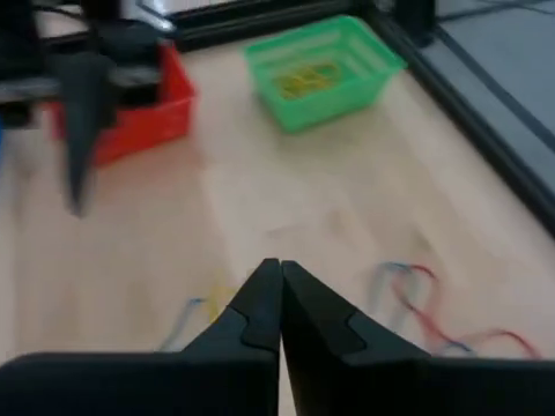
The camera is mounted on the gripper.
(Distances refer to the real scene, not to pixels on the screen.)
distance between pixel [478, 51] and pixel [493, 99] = 34.4 centimetres
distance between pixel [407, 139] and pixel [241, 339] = 41.5 centimetres
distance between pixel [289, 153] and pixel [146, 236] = 17.7 centimetres
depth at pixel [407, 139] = 43.5 centimetres
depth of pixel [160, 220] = 36.5 centimetres
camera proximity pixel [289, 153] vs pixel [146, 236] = Pixel [146, 236]
